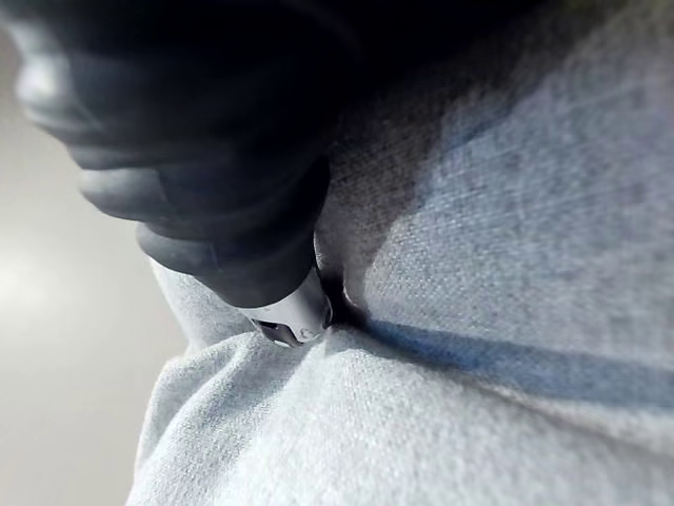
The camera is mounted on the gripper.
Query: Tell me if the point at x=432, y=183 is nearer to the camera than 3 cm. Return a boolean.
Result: false
